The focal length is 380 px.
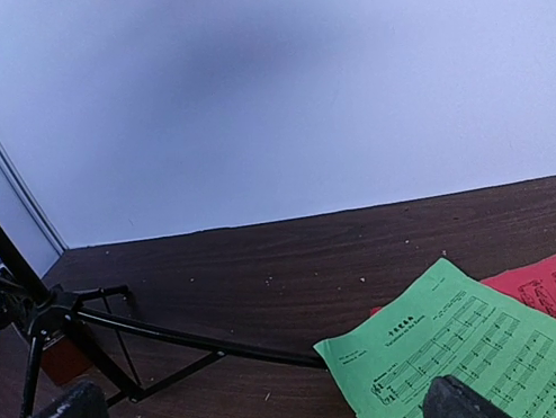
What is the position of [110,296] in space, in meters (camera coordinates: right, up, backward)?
(-0.306, -0.163, -0.645)

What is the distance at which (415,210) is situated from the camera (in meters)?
0.56

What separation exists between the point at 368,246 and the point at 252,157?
9.30 inches

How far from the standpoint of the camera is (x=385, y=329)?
0.38 meters

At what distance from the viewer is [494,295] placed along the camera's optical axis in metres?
0.36

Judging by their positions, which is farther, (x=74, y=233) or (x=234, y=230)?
(x=74, y=233)

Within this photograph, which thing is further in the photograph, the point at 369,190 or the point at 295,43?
the point at 369,190

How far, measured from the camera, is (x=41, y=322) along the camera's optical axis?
0.30 m

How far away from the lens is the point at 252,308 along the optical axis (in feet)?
1.66

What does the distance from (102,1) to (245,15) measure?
0.832 feet

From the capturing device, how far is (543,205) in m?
0.45

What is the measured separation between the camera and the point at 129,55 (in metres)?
0.57

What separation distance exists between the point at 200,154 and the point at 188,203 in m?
0.11

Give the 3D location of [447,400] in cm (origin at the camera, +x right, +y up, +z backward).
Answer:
(4.3, -4.8, -8.2)

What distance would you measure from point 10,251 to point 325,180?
460 mm

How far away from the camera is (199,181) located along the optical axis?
0.68 m

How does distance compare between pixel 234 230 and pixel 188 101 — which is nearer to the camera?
pixel 188 101

